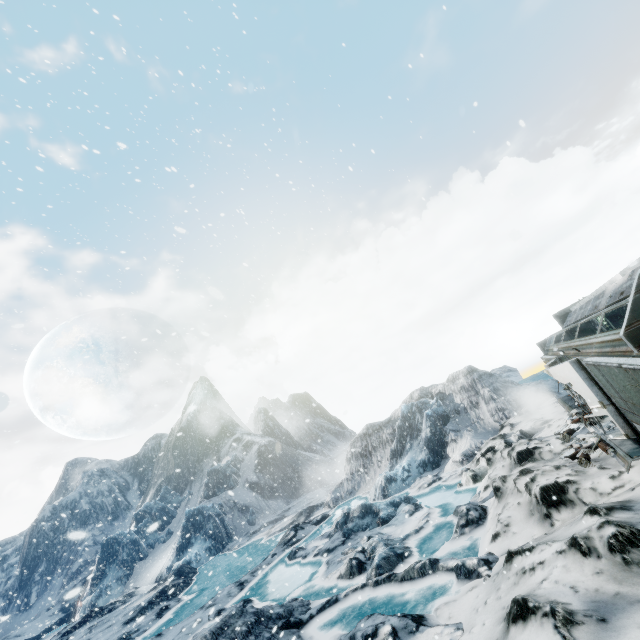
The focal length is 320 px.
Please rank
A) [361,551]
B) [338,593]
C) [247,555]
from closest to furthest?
[338,593] → [361,551] → [247,555]

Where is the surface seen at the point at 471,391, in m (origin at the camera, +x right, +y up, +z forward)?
(12.83, -6.05, 27.09)

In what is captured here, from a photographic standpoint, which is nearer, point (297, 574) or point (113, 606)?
point (297, 574)

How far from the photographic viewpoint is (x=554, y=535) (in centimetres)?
782

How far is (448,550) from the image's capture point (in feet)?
38.1

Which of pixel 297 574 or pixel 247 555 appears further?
pixel 247 555

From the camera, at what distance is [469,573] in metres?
9.21

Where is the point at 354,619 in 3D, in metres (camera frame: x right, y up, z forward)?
(1.14, -9.90, 10.58)

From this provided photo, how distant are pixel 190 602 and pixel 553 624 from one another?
27.1 meters

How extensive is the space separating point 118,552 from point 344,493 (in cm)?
3709

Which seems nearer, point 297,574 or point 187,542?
point 297,574

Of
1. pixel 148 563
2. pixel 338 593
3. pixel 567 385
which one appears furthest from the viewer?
pixel 148 563

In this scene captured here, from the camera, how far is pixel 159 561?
41.8 meters

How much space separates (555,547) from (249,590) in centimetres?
1870

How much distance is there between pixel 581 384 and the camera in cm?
1059

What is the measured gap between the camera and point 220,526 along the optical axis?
4119 cm

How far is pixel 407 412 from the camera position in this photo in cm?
3058

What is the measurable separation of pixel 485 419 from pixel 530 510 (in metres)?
16.4

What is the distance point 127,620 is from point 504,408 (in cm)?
3334

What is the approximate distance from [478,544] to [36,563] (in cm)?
10192

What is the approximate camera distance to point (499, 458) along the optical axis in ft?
53.2

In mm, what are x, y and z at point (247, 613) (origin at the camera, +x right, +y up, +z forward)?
(-2641, -10691, 11656)

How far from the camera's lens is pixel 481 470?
56.2ft
